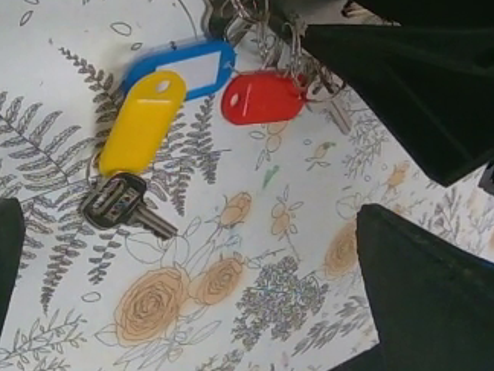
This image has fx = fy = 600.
Which way the black-headed key at x=115, y=205 moves to reach the red tag at x=267, y=96, left or right in the image: right.
Toward the black-headed key at x=115, y=205, the red tag at x=267, y=96 must move in the image in this vertical direction: down.
